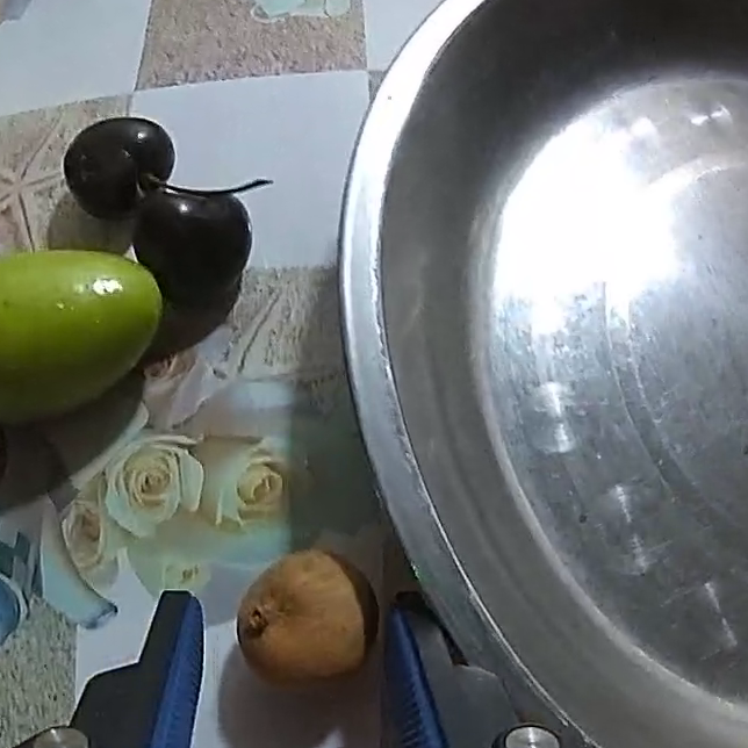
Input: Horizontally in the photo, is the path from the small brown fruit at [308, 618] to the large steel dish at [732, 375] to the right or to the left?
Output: right
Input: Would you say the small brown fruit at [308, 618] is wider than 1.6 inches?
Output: No
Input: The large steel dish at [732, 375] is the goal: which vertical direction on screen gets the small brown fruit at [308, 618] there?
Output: up
